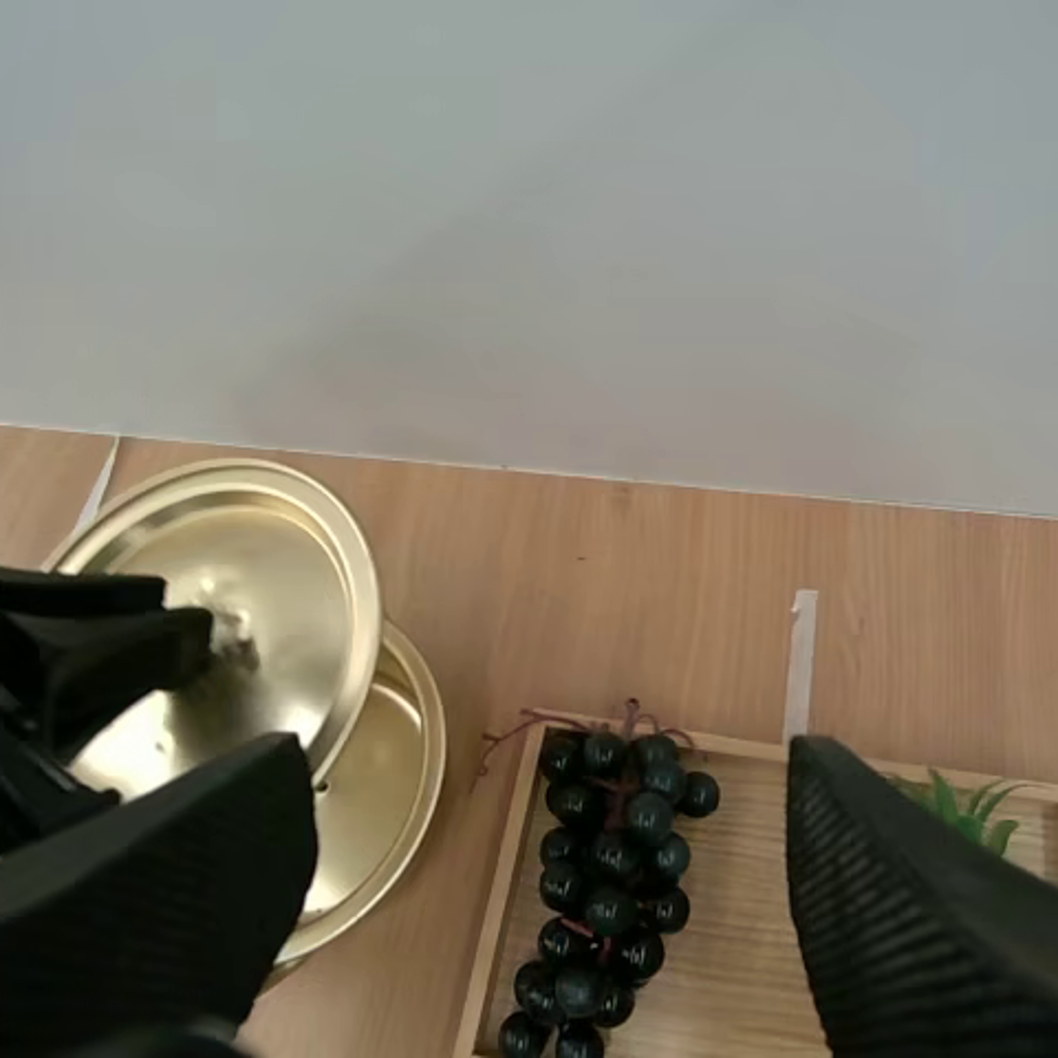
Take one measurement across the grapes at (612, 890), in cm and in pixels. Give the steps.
Real span ≈ 6.6 cm
Endpoints: (538, 880), (689, 902)
Span in the image = sqrt((689 - 538)^2 + (902 - 880)^2) = 153 px
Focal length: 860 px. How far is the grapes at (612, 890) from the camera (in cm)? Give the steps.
Distance = focal length * real span / span in the image = 860 * 6.6 / 153 = 37.1 cm
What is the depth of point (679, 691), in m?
0.46
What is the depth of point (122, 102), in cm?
31.5
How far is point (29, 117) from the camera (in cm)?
32.9
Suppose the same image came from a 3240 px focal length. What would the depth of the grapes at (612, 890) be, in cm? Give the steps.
Distance = focal length * real span / span in the image = 3240 * 6.6 / 153 = 139.8 cm
